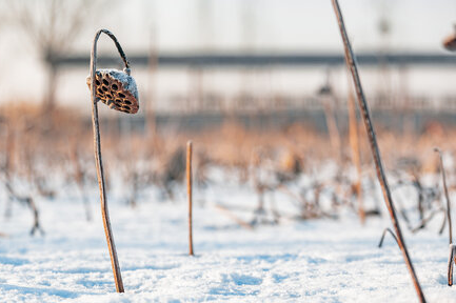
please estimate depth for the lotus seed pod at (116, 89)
about 126.1 centimeters

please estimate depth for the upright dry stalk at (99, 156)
about 131.3 centimeters

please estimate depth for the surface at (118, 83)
about 124.8 centimeters

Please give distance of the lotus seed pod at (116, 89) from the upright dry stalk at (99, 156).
about 11.8 centimeters

